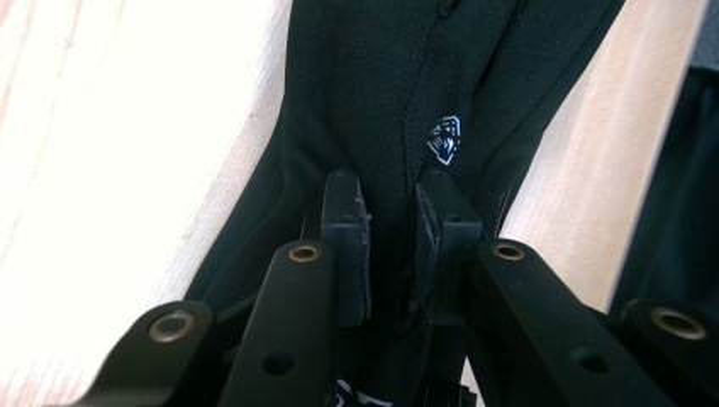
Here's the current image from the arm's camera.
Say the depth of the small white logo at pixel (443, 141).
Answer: about 10.2 cm
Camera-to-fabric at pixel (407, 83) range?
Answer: about 9.2 cm
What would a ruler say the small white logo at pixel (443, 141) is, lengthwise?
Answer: about 1.3 cm
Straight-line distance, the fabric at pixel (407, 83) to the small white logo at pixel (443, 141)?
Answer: about 2.0 cm
